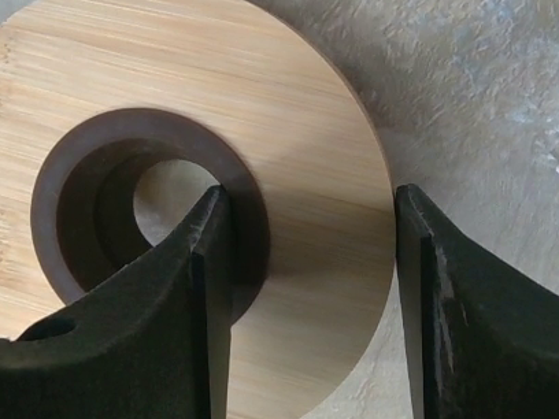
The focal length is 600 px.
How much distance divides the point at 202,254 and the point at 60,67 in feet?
0.202

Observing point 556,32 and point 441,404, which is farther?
point 556,32

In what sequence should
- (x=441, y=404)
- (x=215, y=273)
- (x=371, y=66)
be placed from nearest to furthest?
(x=441, y=404) < (x=215, y=273) < (x=371, y=66)

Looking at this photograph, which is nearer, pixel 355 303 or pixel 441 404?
pixel 441 404

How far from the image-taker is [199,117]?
0.137 metres

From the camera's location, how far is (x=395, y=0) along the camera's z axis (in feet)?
0.460

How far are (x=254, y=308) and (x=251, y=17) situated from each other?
0.068 m

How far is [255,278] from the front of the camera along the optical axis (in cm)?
14.3

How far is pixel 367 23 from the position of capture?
0.144 m

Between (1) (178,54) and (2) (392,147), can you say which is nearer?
(1) (178,54)

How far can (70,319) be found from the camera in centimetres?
9.5

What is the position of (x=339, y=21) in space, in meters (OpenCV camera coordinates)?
(0.015, -0.047, 0.146)

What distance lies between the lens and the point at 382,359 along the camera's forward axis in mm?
191

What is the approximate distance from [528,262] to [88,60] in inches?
4.94

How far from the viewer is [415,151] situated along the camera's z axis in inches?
6.14

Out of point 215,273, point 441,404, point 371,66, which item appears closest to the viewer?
point 441,404

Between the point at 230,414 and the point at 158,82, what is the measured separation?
85 mm

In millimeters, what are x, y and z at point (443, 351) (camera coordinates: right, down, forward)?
(26, 22, 92)

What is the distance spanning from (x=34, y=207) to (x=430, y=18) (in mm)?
108

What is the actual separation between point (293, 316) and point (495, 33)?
0.272 ft

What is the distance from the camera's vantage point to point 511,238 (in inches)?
6.28

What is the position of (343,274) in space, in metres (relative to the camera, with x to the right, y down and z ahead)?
(0.015, 0.015, 0.139)

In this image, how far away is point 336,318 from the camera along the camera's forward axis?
14.2 cm
